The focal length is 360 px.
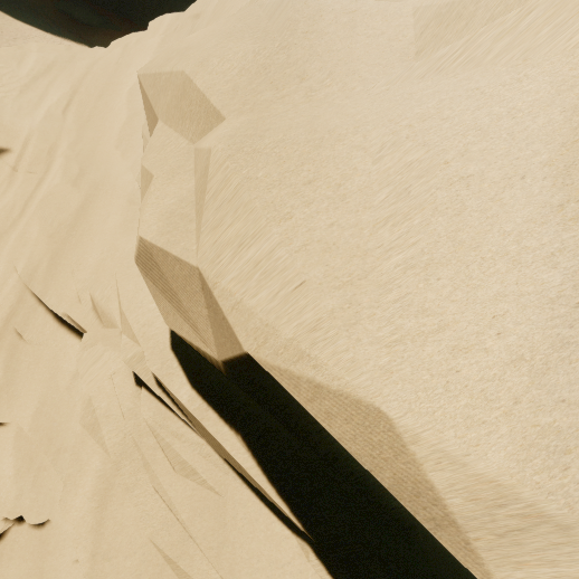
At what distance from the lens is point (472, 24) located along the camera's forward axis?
5.84 ft

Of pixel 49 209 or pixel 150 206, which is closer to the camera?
pixel 150 206

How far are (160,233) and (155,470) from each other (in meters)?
2.94

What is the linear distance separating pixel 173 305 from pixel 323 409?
60.9 inches

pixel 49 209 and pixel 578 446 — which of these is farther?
pixel 49 209

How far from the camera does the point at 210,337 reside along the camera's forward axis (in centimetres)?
240

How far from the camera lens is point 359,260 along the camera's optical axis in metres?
1.46

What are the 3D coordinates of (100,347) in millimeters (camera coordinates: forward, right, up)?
(5263, -2700, -823)

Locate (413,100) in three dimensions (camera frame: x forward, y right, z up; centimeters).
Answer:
(164, 58, 89)

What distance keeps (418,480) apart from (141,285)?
4.01 meters

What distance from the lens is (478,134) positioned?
133 centimetres

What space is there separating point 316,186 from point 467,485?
133 cm

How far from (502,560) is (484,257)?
0.97m

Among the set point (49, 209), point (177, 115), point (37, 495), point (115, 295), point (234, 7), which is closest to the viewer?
point (177, 115)

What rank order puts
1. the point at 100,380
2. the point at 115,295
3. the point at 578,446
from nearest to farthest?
the point at 578,446
the point at 100,380
the point at 115,295

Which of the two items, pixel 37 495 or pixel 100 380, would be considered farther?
pixel 37 495

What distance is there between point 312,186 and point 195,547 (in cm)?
408

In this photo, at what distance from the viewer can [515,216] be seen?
3.94 feet

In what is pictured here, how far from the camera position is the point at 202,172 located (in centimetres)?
234

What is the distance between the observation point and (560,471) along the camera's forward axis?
0.99 m

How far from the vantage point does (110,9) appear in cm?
3323

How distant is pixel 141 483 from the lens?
425 centimetres

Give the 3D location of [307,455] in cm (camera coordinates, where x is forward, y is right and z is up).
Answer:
(254, 14, -117)
